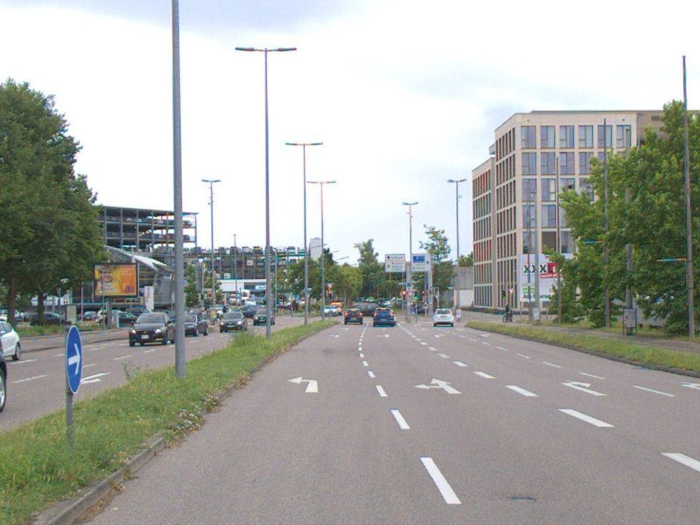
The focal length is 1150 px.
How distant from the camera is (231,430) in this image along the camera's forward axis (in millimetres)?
14617

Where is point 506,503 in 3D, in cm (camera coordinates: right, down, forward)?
(128, 186, 925)

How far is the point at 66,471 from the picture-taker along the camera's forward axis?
29.2ft

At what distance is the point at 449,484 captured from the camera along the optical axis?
403 inches

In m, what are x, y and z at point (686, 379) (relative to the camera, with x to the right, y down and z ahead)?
(8.02, 2.66, 27.13)

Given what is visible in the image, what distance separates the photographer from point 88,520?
27.0 feet

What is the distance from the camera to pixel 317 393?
2171cm

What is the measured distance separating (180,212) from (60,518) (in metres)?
14.8

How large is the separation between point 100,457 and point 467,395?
40.8 feet

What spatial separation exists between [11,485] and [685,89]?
4384cm

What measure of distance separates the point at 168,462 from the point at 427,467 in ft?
8.41

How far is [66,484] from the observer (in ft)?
28.8

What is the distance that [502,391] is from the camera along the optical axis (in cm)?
2233

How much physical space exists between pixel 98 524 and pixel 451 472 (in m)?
3.96

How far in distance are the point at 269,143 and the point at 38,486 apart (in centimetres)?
4197

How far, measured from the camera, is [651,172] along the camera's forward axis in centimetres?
5296

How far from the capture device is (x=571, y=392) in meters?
22.3

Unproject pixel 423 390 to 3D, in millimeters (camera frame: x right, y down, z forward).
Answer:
(1462, 2422, 22702)
